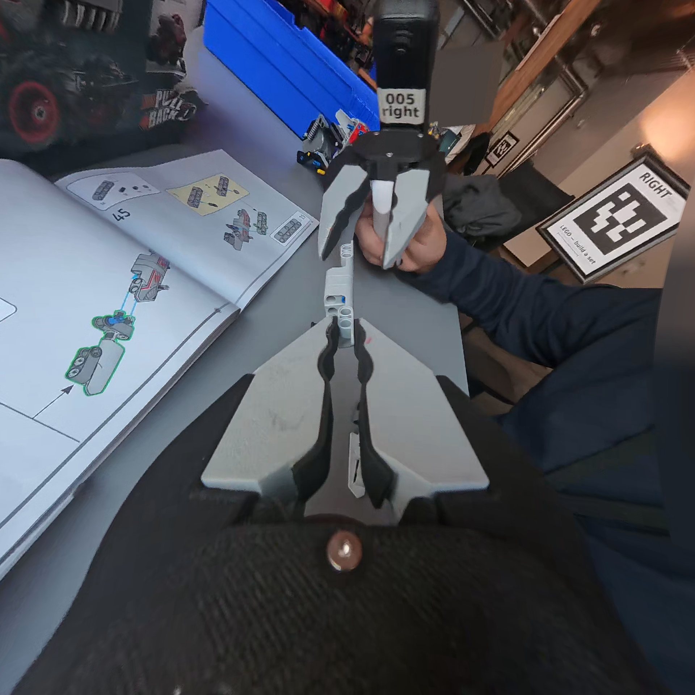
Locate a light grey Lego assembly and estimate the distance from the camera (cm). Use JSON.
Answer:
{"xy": [338, 297], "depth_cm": 14.9}

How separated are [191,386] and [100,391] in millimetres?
40

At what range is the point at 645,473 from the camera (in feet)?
0.788

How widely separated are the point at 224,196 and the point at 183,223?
2.91 inches

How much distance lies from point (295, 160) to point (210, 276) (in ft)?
1.005

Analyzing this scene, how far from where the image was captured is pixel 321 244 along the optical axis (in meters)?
0.208

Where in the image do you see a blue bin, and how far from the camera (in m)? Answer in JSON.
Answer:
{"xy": [286, 64], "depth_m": 0.428}

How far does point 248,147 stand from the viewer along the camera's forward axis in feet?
1.166

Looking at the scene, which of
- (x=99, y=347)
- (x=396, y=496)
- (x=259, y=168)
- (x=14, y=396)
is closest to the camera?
(x=396, y=496)

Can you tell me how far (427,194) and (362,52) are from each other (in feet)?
20.392

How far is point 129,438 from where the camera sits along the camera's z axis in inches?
5.03

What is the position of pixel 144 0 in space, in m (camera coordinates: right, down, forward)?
(-0.118, -0.202, 0.169)

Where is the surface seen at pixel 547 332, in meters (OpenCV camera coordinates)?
(0.281, -0.021, 0.408)

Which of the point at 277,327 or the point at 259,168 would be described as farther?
the point at 259,168

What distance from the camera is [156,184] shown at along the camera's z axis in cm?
22.3

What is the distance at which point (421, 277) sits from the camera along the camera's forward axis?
1.241 ft

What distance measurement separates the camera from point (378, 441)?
73mm

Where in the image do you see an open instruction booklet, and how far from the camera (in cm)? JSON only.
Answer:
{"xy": [113, 282], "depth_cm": 14.2}

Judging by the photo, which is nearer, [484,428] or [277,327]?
[484,428]

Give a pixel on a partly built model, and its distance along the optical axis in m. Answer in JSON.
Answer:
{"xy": [331, 139], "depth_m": 0.381}

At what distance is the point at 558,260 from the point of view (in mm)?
976
